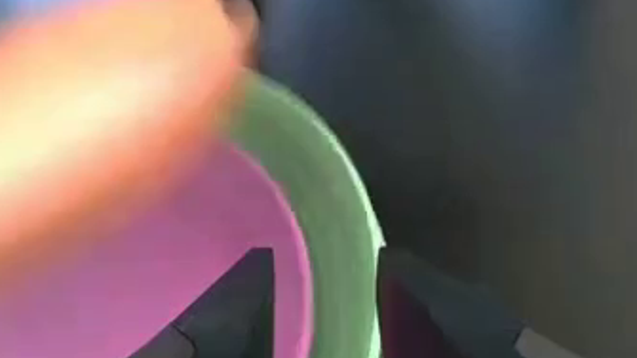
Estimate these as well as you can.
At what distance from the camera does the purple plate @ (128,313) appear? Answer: Its depth is about 26.9 cm.
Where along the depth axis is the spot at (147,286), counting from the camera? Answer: About 27.4 cm from the camera.
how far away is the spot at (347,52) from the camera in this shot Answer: 36.4 cm or so.
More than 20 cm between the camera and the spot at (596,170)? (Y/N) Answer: Y
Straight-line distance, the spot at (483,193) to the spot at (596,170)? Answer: Looks like 5.2 cm.
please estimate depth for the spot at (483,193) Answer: Its depth is about 29.3 cm.
